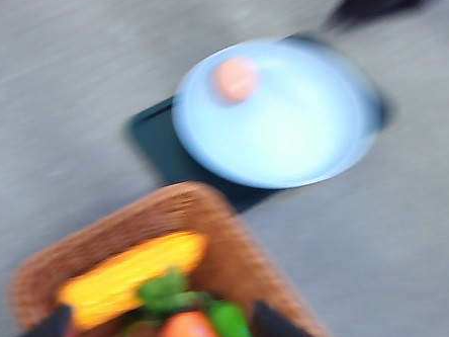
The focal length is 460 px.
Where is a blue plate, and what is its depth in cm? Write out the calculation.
Position in the image: (309, 121)
Opposite edges: (174, 119), (376, 108)
Size in pixels = √((376 - 174)² + (119 - 108)²) = 202 px
Actual size ≈ 23.6 cm
Distance = focal length · actual size / size in pixels = 460 · 23.6 / 202 = 53.7 cm
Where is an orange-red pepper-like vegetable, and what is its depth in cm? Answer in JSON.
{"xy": [188, 335], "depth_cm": 36.7}
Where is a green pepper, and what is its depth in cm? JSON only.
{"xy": [227, 315], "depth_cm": 37.9}
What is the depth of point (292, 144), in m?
0.52
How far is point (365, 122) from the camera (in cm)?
52.4
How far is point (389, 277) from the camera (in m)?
0.44
